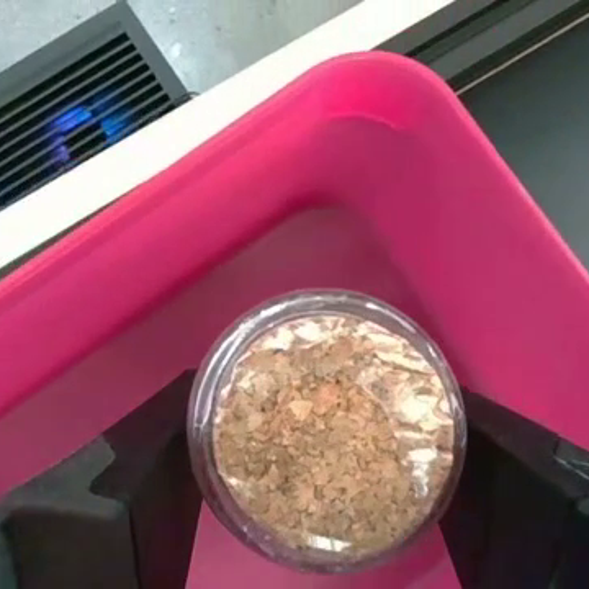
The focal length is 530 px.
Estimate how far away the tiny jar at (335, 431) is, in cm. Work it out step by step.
Physical span ≈ 4.0 cm
Edge pixels: (188, 431), (465, 431)
Span in pixels = 465 - 188 = 277 px
Distance from the camera = focal length · physical span / span in pixels = 530 · 4.0 / 277 = 7.7 cm
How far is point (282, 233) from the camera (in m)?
0.160
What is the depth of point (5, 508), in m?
0.036
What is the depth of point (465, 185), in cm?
10.8
